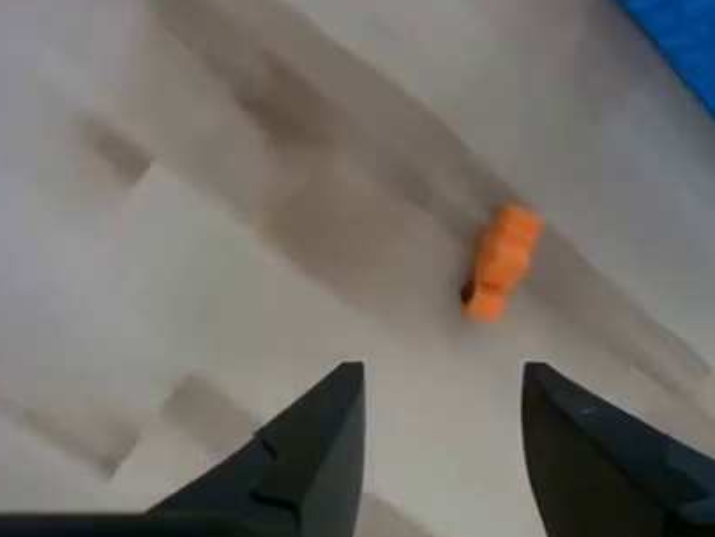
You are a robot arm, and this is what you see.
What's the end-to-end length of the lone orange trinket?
about 3.5 centimeters

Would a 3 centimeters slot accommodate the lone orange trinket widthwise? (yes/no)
yes

